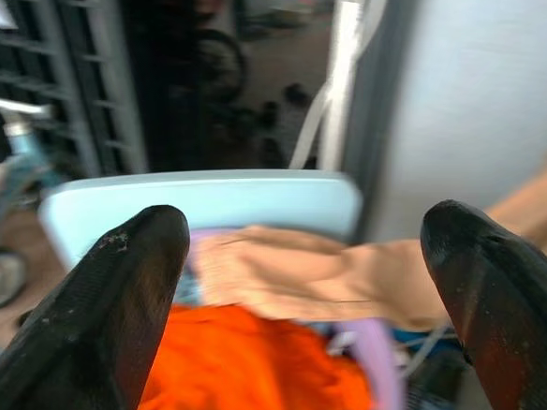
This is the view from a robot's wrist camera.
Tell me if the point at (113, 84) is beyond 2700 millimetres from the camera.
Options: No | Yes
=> No
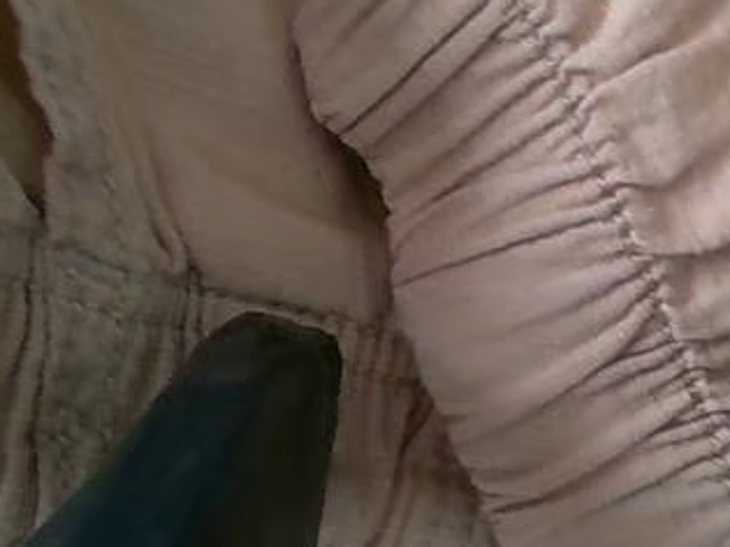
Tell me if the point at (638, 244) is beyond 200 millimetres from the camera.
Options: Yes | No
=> No
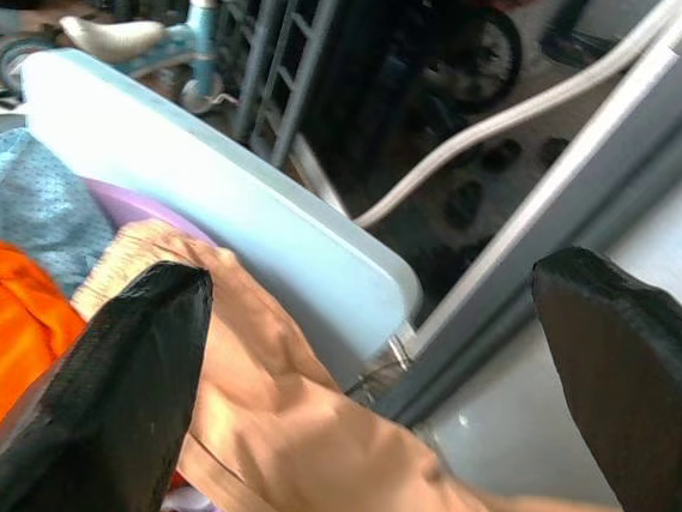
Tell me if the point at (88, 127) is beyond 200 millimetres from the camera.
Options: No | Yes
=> Yes
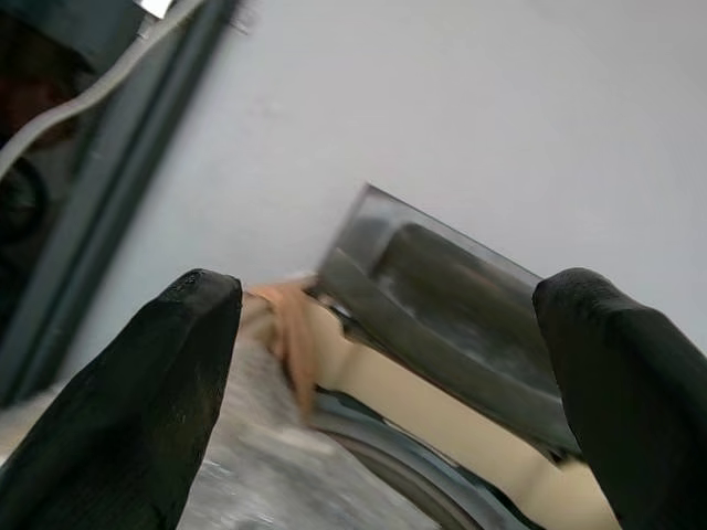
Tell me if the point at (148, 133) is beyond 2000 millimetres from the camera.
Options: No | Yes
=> No
